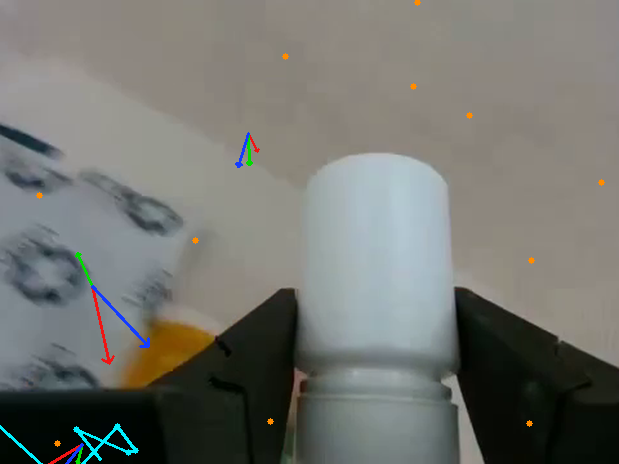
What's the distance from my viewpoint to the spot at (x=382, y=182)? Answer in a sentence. Measured from the camera, the spot at (x=382, y=182) is 10.0 cm away.
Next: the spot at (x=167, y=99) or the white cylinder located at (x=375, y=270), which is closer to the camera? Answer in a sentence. Comparing how far the spot at (x=167, y=99) and the white cylinder located at (x=375, y=270) are from the camera, the nearer is the white cylinder located at (x=375, y=270).
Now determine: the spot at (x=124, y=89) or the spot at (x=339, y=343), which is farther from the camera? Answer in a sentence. Between the spot at (x=124, y=89) and the spot at (x=339, y=343), the one lying at greater depth is the spot at (x=124, y=89).
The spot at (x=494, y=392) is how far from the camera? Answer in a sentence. From where the picture was taken, the spot at (x=494, y=392) is about 7.5 cm away.
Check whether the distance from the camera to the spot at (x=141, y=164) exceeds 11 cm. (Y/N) Y.
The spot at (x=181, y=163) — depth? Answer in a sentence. Measured from the camera, the spot at (x=181, y=163) is 23.4 cm away.
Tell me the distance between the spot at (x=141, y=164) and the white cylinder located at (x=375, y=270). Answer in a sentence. The direct distance between the spot at (x=141, y=164) and the white cylinder located at (x=375, y=270) works out to 17.9 cm.
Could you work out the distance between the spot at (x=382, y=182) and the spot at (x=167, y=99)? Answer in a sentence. The distance separating the spot at (x=382, y=182) and the spot at (x=167, y=99) is roughly 18.6 cm.
